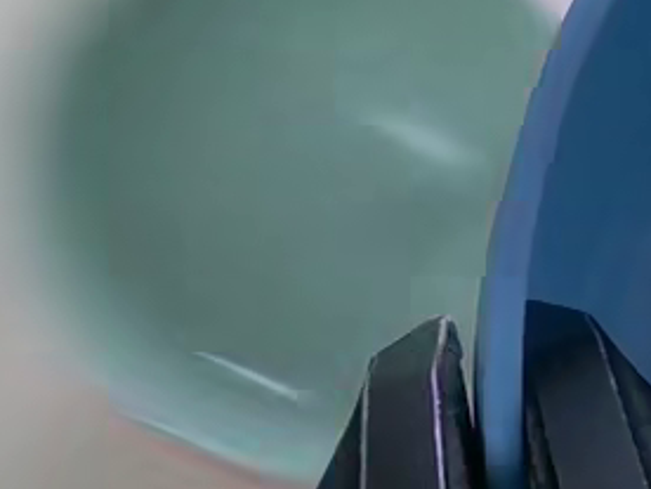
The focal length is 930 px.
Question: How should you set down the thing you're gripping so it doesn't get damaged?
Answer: Lower it gently before letting go

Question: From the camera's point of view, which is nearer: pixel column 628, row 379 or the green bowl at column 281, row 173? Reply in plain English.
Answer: Pixel column 628, row 379 is closer.

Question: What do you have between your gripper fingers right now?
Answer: The rim of something blue

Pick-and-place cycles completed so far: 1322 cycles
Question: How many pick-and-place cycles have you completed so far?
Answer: I have completed 1322 pick-and-place cycles so far.

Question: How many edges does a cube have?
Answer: Twelve

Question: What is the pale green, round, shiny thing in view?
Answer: A bowl

